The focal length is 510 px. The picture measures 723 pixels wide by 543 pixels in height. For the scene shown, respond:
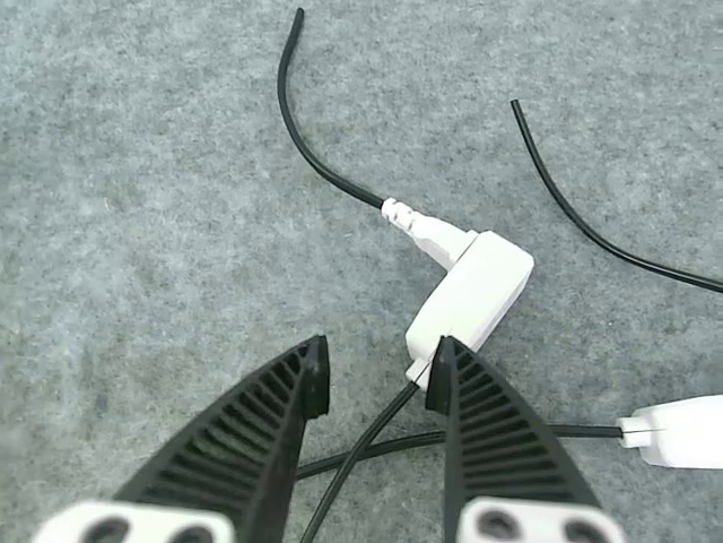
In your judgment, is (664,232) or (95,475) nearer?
(95,475)

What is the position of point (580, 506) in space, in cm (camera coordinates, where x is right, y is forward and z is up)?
(3.4, 7.9, -3.7)

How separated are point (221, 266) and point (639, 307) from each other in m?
0.159

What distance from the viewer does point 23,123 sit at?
0.222 meters

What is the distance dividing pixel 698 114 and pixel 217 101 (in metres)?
0.207

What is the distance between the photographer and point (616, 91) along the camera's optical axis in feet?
0.738

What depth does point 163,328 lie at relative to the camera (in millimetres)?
190

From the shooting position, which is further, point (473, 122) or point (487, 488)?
point (473, 122)

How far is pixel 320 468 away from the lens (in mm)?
171

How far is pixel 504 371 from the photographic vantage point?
7.26 inches

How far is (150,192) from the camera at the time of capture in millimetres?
209

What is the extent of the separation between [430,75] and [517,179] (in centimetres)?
6.1

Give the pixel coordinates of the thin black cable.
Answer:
(359, 454)

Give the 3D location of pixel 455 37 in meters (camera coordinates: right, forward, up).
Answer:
(0.045, 0.233, 0.103)

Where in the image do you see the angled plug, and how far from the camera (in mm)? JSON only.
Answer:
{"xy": [473, 289], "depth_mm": 164}

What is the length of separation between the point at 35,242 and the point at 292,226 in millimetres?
101

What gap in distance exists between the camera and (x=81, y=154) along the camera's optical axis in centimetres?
21.6

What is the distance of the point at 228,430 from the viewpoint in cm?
9.6
